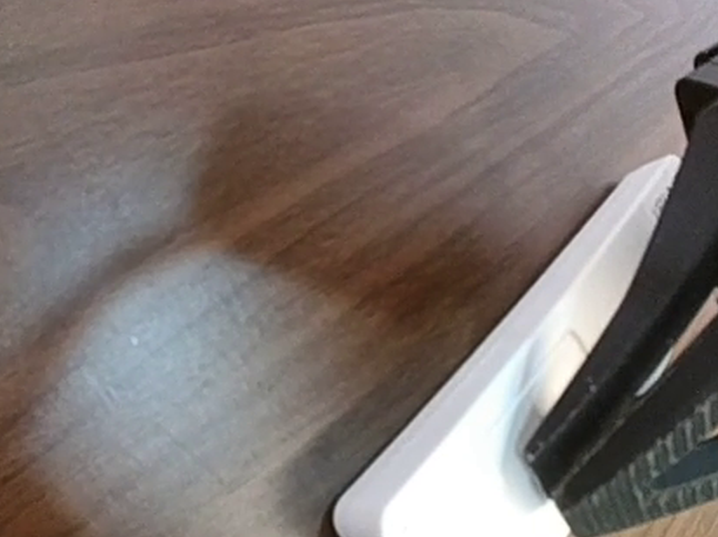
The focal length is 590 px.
Okay, how far behind pixel (131,513) does pixel (320,179) sit? Use a full sentence. The additional distance from the camera to pixel (320,179), beyond pixel (131,513), is 3.7 centimeters.
Find the depth of pixel (517,294). Tell me briefly. From the lens, pixel (517,294) is about 14.1 centimeters away.
How far away does pixel (273,226) sit from the point where this was shot? Tell me briefly. Judging by eye, pixel (273,226) is 11.5 centimeters from the camera.
How far is pixel (511,131) from where the picture was taken? Use a full sentence. Seen from the camera, pixel (511,131) lies at a depth of 16.0 centimeters.
What depth would a depth sensor at the camera report for pixel (353,336)? Tell me briefly. The camera's distance to pixel (353,336) comes out to 11.6 centimeters.
How much distance lies between pixel (131,513) and pixel (668,483), point to point? Tell me briefly. From pixel (131,513) to pixel (668,483) it is 9.0 centimeters.
